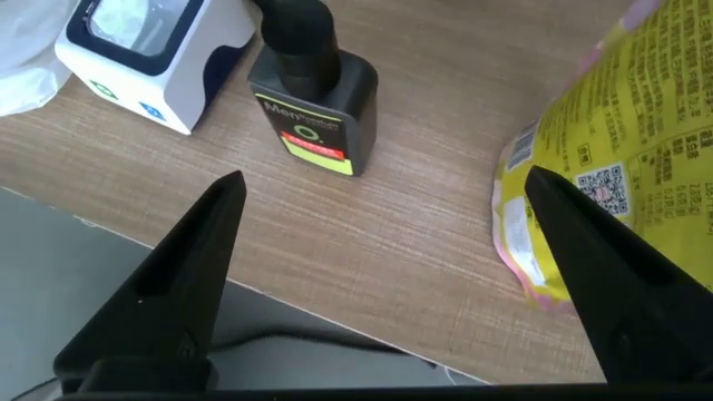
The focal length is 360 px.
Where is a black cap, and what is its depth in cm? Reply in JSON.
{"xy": [298, 21], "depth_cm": 14.5}
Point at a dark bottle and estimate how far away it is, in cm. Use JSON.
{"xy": [313, 81], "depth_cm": 15.9}
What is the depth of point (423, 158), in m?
0.26
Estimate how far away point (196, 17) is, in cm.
23.5
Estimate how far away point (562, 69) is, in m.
0.27
